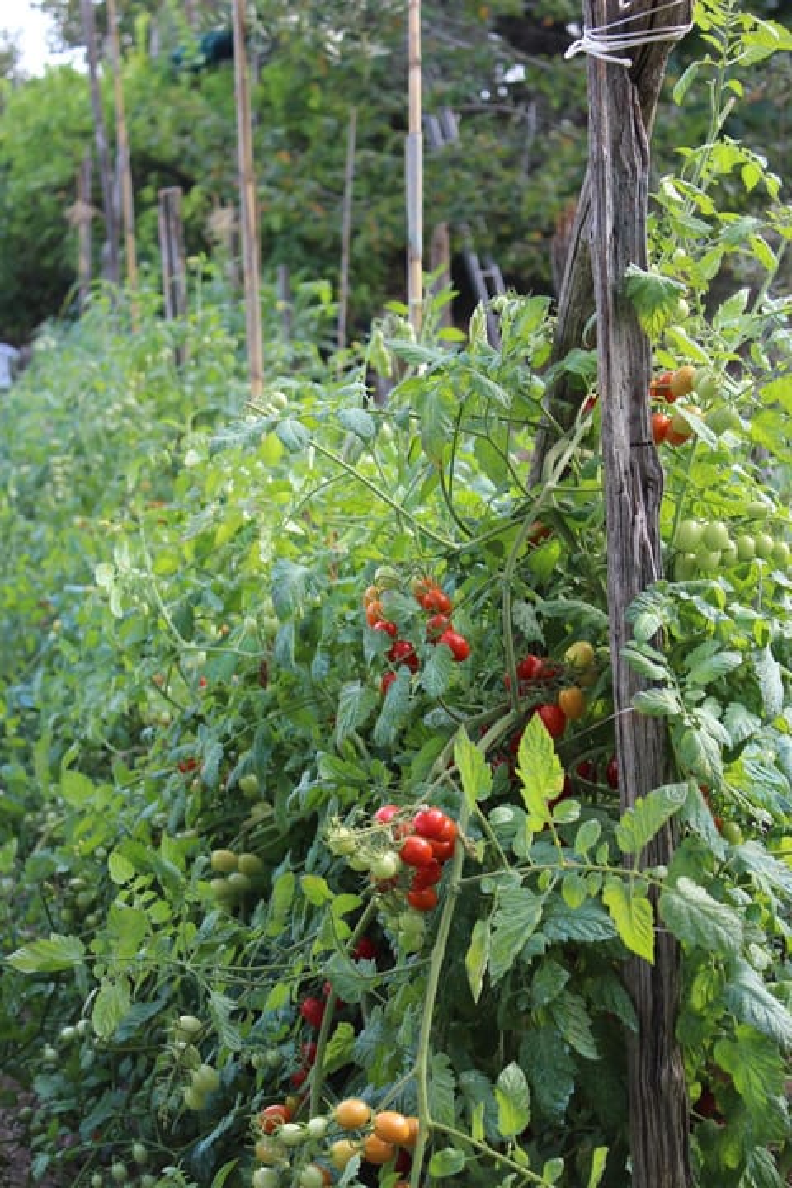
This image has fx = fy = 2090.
What distance separates the tomato leaf near (538, 773) from the camera? I need it in feet.
Answer:
6.4 feet.
Would you say the spot at (606, 182) sits under 20 feet away from the camera? Yes or no?
Answer:
Yes.
Next, the distance between the tomato leaf near (538, 773) and the cluster of tomatoes near (400, 863). I need it in feet.
Answer:
0.5 feet.
the depth at the cluster of tomatoes near (400, 863)? I need it in feet.
Answer:
6.6 feet.
From where this photo was taken, how far away is the spot at (683, 604)? I need it in feet.
Answer:
7.1 feet.
I need the actual distance from the spot at (683, 604) to the spot at (713, 471), not the on-screen one. I need it in feet.
Answer:
0.5 feet.
